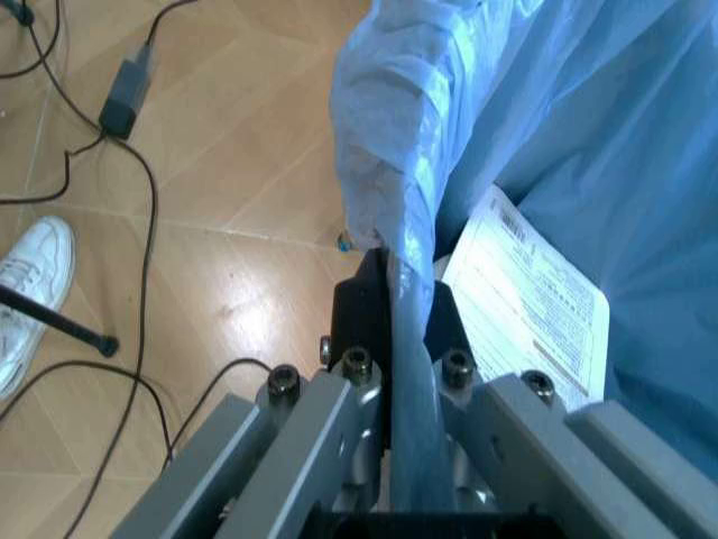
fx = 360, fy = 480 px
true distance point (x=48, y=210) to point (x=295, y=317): 54 cm
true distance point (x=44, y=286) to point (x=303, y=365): 51 cm
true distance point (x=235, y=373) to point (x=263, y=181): 33 cm
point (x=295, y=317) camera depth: 82 cm
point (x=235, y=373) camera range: 77 cm
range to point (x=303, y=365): 80 cm
